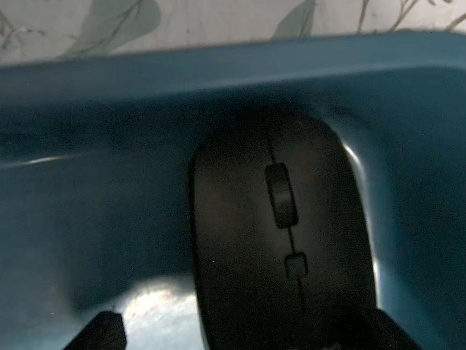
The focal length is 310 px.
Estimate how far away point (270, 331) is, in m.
0.086
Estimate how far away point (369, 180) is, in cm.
11.9
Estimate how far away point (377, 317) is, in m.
0.088
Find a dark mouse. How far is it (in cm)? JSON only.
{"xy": [284, 258], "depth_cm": 8.7}
